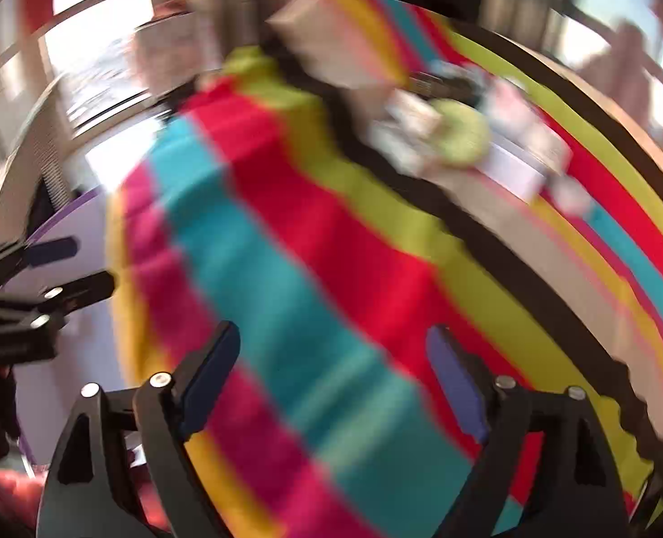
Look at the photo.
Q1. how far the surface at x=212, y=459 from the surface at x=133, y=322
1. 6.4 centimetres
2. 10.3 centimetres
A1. 2

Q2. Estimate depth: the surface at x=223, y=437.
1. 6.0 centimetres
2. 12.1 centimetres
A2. 2

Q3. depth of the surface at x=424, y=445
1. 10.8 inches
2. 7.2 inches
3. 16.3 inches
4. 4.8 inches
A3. 4

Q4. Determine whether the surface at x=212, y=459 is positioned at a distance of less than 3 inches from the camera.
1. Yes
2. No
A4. 2

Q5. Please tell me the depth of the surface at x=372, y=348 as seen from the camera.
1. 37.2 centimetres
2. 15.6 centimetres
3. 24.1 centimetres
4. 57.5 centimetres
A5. 2

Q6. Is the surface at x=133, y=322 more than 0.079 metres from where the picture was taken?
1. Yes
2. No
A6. 1

